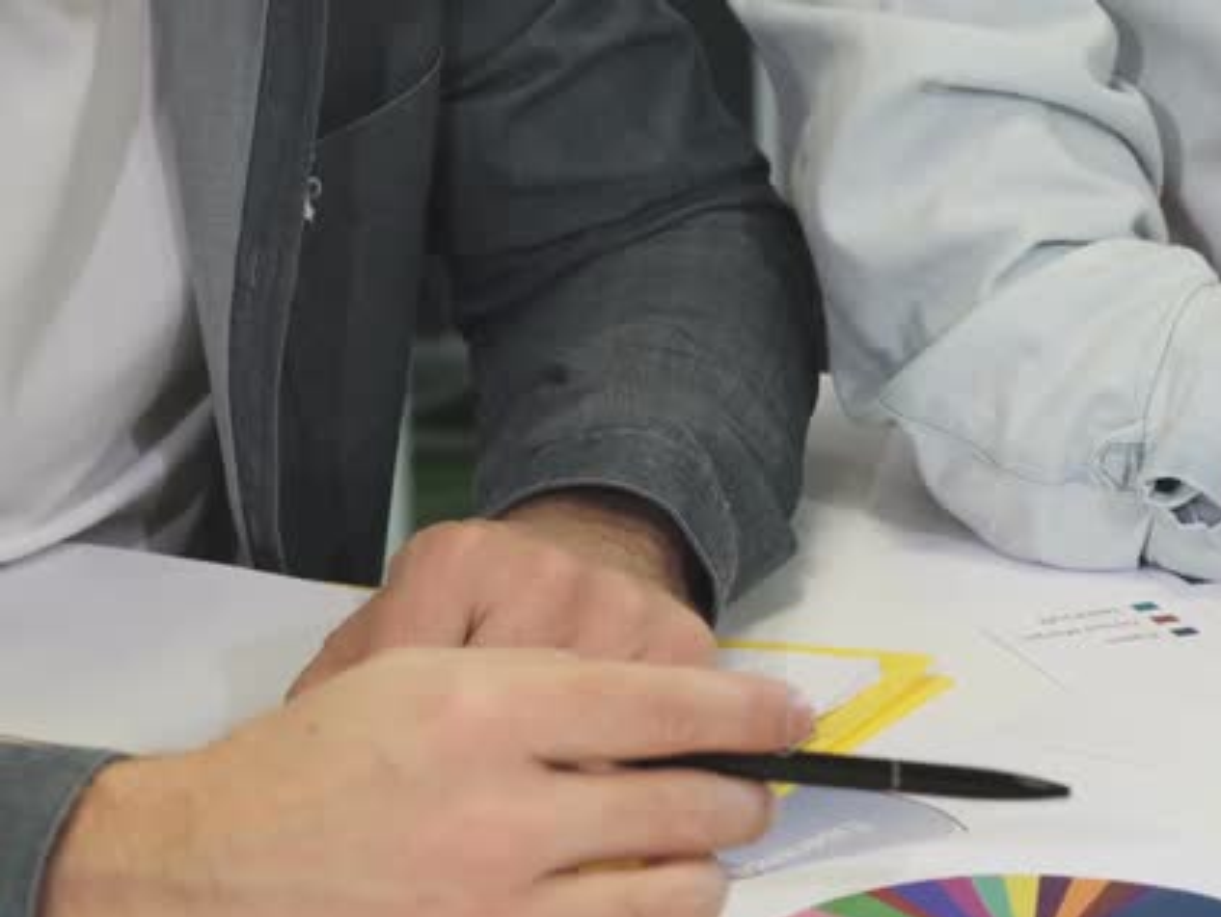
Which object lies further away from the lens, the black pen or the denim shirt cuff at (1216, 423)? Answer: the denim shirt cuff
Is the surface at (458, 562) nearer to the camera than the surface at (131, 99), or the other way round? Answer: the surface at (458, 562)
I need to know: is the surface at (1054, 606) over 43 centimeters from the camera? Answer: yep
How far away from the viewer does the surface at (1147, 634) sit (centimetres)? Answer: 104.2 centimeters
